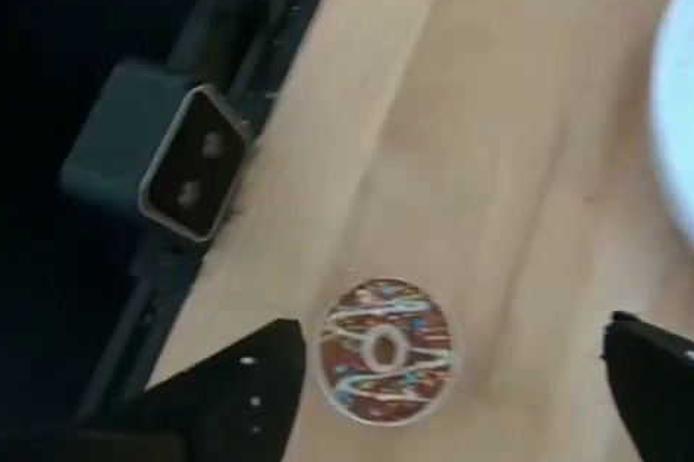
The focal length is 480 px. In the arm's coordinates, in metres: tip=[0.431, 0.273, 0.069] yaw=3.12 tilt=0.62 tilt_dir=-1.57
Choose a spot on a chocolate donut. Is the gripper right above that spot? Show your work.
Chocolate donut: pixel (385, 343)
Spot straight below the gripper: (443, 343)
Error right in the picture: about -0.020 m
Error up in the picture: about 0.001 m
Picture right, in the arm's axes = (cos(yaw), sin(yaw)) = (cos(3.12), sin(3.12)) = (-1.000, 0.022)
Picture up, in the arm's axes = (-sin(yaw), cos(yaw)) = (-0.022, -1.000)
Move = error right * picture right + error up * picture up = -0.020 * (-1.000, 0.022) + 0.001 * (-0.022, -1.000) = (0.020, -0.001) m
Goal = tip + move = (0.431, 0.273) + (0.020, -0.001) = (0.451, 0.272) m
Distance to move = sqrt(0.020^2 + (-0.001)^2) = 0.02002 m
Lined up (within 0.02 m)? 0.02002 >= 0.02, so no
